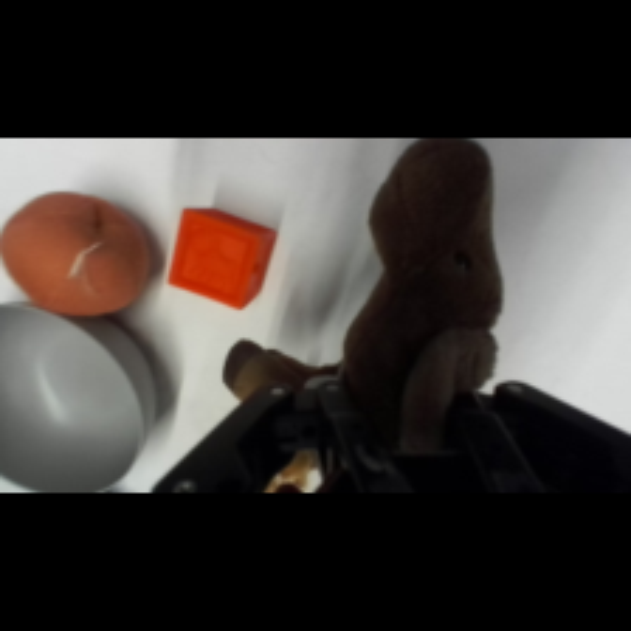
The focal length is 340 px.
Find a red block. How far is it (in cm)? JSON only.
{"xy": [221, 257], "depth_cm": 23.0}
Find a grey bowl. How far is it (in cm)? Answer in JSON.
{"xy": [77, 398], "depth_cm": 32.5}
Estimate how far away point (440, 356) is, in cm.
11.3
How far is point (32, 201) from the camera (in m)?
0.23
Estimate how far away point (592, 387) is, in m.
0.28
